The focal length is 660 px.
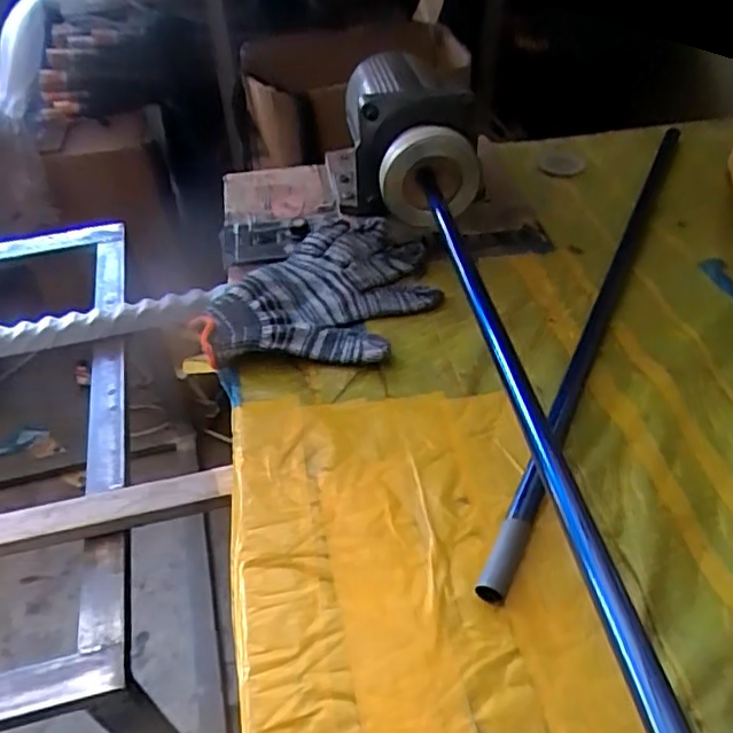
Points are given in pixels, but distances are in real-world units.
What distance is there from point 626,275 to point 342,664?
1.154ft

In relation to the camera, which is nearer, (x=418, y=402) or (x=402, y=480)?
(x=402, y=480)

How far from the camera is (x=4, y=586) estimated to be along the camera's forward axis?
1.094 m

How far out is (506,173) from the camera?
24.36 inches

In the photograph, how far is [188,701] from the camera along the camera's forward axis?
0.961 metres

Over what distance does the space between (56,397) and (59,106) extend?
2.004 feet

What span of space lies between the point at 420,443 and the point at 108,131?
119.7 cm

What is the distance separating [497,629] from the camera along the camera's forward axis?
0.325 meters

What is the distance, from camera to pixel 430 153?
1.541 feet

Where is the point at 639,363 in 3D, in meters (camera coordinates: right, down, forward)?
(0.180, -0.002, 0.436)

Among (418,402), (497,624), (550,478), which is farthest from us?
(418,402)

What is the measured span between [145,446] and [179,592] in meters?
0.319

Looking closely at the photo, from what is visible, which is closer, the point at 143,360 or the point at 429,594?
the point at 429,594

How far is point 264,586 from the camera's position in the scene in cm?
34.7

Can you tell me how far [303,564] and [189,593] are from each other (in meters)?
0.823

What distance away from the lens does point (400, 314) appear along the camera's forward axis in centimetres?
48.1

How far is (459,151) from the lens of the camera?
18.75 inches

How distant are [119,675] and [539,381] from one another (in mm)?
415

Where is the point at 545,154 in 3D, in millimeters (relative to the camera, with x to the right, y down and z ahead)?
(169, -201, 626)

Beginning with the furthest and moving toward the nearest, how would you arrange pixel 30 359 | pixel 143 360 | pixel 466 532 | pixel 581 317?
pixel 30 359, pixel 143 360, pixel 581 317, pixel 466 532

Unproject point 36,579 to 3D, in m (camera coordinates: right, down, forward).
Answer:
(-0.555, 0.358, 1.112)

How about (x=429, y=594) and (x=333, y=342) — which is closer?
(x=429, y=594)

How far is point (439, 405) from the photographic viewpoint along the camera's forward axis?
0.420 m
